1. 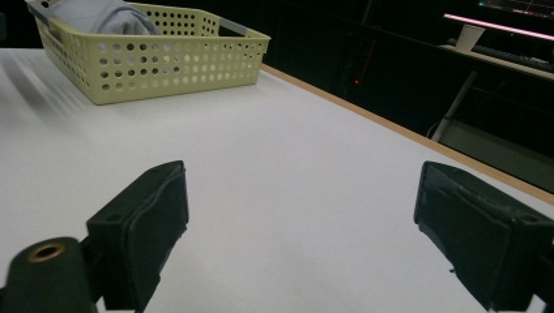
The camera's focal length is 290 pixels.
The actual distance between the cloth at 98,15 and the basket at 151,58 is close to 100 mm.
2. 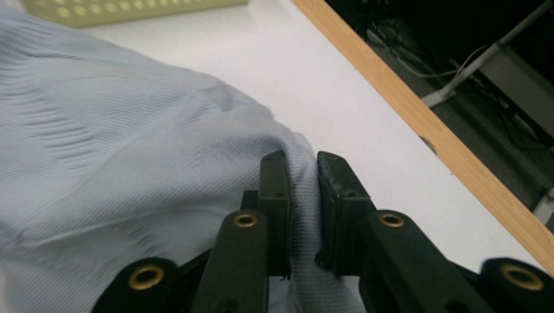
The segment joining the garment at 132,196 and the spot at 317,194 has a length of 81 mm.
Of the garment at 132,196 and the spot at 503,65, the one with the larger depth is the spot at 503,65.
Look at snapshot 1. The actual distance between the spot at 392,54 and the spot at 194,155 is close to 1793 mm.
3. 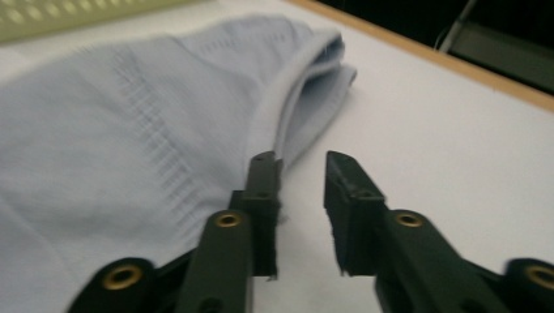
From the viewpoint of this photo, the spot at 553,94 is 1331 mm away.
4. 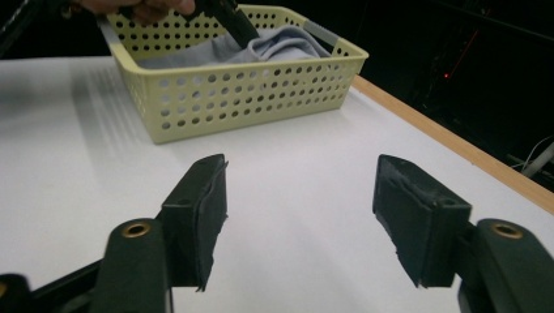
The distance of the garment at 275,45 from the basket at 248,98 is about 78 mm.
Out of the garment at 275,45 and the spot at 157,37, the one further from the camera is the spot at 157,37.
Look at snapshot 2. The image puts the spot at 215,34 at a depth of 372 mm.
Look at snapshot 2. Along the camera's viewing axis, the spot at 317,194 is 97 mm out.
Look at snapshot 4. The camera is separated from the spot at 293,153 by 319 mm.
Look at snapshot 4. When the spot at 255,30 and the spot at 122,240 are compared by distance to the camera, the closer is the spot at 122,240.
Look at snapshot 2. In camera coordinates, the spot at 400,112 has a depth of 428 mm.
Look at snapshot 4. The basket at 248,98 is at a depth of 316 mm.
